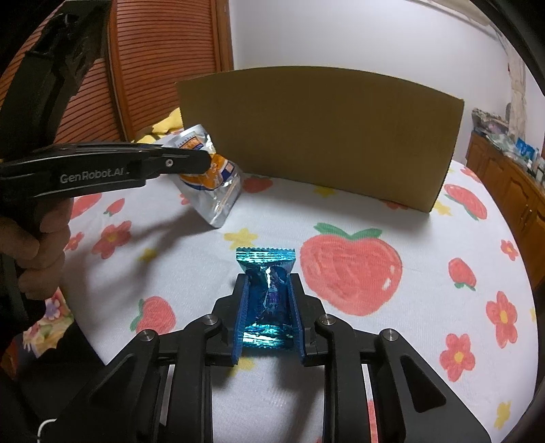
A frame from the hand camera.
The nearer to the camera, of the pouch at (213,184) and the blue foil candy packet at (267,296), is the blue foil candy packet.
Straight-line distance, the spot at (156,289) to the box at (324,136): 19.1 cm.
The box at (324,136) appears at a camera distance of 17.5 cm.
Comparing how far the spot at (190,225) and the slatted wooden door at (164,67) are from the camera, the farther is the slatted wooden door at (164,67).
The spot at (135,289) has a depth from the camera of 13.5 cm.
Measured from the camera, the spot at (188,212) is 20.2 cm away.
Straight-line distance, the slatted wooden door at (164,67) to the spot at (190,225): 101.2 cm.
